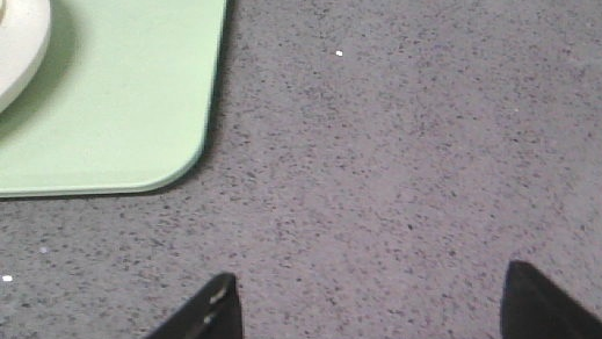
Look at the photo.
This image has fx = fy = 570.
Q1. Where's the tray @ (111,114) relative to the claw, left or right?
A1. left

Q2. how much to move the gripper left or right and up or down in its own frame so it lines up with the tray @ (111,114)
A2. left: 16.7 cm, then down: 3.4 cm

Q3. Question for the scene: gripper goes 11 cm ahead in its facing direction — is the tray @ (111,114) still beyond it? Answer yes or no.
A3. yes

